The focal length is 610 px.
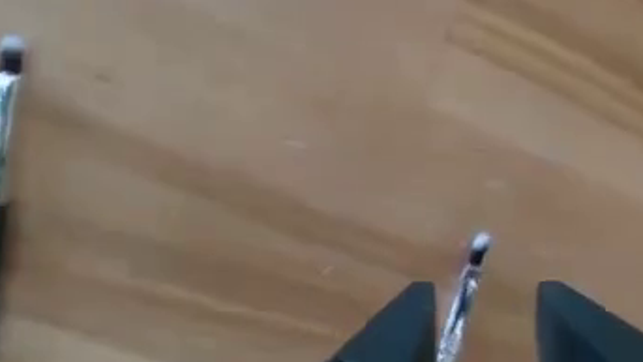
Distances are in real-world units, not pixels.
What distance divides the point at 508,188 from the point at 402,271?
0.036 meters

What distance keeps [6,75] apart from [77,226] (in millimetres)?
38

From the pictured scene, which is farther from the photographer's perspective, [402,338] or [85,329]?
[85,329]

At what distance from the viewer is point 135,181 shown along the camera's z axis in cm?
15.9

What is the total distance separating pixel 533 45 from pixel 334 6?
0.052m

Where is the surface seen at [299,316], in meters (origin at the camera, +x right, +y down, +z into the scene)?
(-0.005, 0.035, 0.162)

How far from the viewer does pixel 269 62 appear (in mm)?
155

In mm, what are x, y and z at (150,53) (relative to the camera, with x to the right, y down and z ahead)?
(-39, -30, 156)

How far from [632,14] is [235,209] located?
0.378 feet

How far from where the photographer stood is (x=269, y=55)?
0.509ft

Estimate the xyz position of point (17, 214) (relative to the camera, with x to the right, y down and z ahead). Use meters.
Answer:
(-0.071, 0.008, 0.161)

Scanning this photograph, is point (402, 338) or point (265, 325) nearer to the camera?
point (402, 338)

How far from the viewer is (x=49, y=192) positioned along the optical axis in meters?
0.160

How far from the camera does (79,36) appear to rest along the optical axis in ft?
0.512

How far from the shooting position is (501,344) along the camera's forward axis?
0.530 feet

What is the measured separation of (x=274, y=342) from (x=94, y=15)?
90 mm

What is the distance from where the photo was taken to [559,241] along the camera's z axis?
15.8cm

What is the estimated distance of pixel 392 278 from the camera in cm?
16.0

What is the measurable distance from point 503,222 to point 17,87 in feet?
0.401

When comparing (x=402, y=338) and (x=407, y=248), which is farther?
(x=407, y=248)

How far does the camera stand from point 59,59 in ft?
0.514
